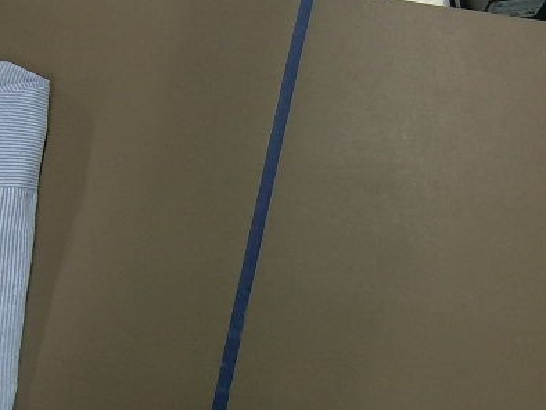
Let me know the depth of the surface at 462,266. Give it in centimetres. About 45.4 centimetres
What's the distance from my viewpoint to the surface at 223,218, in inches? About 18.5 inches
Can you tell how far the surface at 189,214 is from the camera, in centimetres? About 47.3 centimetres
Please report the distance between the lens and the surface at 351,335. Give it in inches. About 17.5 inches
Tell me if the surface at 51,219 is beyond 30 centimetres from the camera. Yes
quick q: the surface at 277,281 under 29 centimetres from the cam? No
